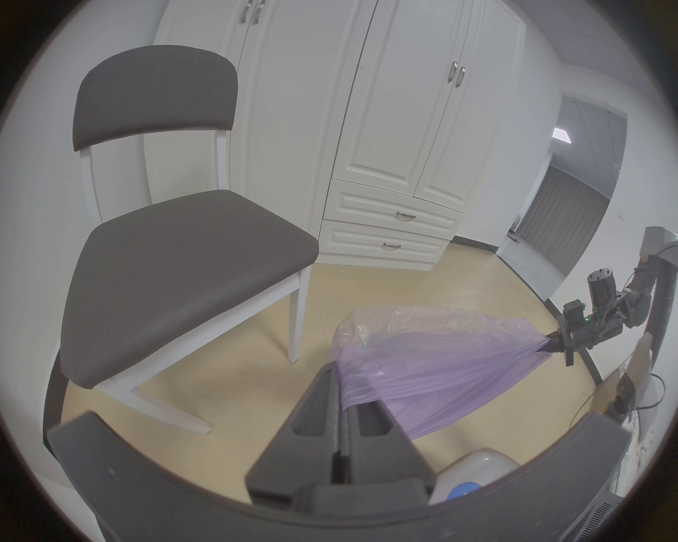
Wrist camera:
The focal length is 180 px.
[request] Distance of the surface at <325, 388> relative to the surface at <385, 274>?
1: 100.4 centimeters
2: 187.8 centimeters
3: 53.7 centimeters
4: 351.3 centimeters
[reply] 1
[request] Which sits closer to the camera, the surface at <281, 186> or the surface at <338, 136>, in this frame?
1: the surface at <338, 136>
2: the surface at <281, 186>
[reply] 1
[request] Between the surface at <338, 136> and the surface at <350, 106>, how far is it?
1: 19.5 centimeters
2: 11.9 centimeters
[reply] 2
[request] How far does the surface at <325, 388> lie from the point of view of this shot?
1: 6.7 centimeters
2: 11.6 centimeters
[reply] 1
